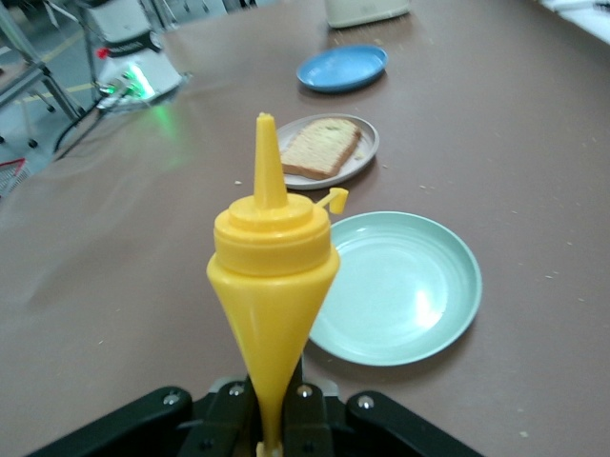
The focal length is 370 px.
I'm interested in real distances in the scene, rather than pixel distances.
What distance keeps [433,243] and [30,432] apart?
477mm

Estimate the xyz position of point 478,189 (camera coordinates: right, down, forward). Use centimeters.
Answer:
(23.0, -5.4, 49.3)

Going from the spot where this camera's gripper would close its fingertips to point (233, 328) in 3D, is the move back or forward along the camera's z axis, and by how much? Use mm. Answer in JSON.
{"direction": "back", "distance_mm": 48}

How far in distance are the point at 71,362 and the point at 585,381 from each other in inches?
20.78

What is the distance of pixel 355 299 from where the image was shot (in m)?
0.406

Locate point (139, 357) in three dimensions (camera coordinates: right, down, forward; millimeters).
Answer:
(-191, 145, 417)

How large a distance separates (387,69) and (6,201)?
848 mm

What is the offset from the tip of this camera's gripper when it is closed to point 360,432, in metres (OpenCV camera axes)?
(0.026, -0.002, -0.060)

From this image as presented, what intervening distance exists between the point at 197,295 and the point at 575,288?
1.376 feet

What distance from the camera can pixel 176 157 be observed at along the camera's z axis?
28.60 inches

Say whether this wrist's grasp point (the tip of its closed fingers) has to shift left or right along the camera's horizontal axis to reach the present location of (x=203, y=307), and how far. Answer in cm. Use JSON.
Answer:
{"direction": "left", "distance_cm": 11.6}

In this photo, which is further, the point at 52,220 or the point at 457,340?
the point at 52,220

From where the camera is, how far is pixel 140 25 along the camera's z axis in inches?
35.06

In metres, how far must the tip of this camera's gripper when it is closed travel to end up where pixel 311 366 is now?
0.218

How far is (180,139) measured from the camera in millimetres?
780

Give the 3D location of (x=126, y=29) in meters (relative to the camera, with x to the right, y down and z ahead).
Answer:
(-0.435, -0.481, 0.878)

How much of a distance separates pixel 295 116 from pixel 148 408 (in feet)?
2.290

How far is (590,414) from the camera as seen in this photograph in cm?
29.0

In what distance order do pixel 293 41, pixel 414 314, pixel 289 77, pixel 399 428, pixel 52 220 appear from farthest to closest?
pixel 293 41
pixel 289 77
pixel 52 220
pixel 414 314
pixel 399 428

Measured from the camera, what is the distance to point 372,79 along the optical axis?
0.771m

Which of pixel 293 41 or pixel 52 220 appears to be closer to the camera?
pixel 52 220

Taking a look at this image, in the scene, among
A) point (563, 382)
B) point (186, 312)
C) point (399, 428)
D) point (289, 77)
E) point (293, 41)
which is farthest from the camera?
point (293, 41)

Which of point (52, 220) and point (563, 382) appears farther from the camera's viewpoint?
point (52, 220)

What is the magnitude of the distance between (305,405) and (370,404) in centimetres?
1.9

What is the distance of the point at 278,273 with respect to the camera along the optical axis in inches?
4.17

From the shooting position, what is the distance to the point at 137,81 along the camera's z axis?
93.3 centimetres

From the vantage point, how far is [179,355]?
408mm
